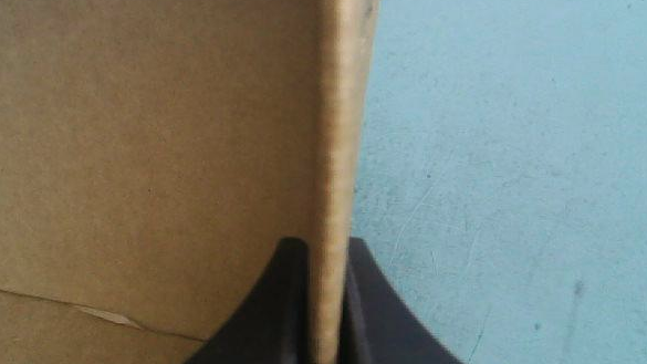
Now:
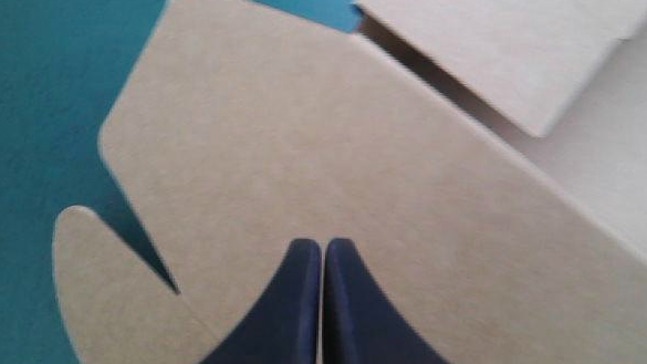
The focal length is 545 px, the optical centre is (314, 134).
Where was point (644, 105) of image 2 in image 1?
out of view
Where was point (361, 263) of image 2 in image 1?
on the gripper
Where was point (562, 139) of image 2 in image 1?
out of view
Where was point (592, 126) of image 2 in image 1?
out of view
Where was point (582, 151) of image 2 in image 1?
out of view
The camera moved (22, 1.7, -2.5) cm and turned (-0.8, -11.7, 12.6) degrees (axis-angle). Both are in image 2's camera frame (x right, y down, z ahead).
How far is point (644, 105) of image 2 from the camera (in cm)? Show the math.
Match in image 1: out of view, so can't triangulate
Estimated depth ~ 31.2 cm
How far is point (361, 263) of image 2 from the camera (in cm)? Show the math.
Match in image 1: it moves with the camera, so can't triangulate
Estimated depth ~ 10.6 cm
